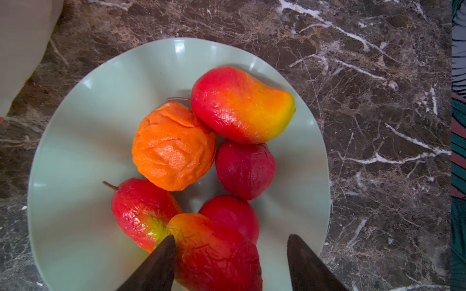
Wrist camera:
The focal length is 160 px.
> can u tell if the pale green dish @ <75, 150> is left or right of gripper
left
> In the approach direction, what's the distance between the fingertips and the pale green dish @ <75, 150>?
approximately 0.048 meters
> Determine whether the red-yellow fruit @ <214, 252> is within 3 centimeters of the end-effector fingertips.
yes
